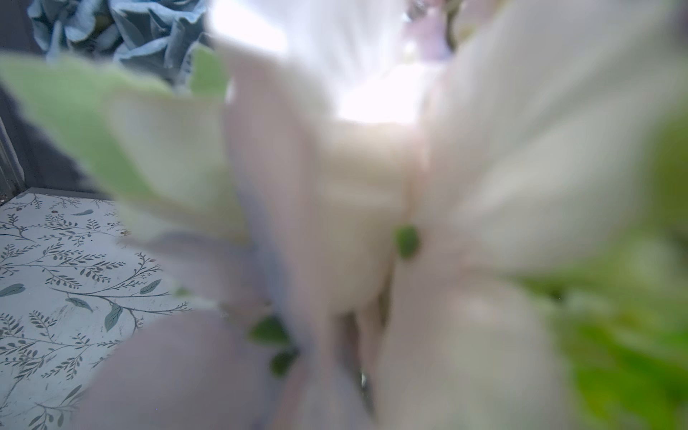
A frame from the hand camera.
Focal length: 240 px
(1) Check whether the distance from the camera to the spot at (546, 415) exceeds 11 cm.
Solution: No.
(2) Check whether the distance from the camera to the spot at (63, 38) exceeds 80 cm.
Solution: No.
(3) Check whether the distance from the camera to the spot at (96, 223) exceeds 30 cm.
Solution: Yes.
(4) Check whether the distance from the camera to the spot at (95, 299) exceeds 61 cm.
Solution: No.
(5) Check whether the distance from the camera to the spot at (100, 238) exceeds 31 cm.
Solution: Yes.
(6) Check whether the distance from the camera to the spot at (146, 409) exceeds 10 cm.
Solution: No.
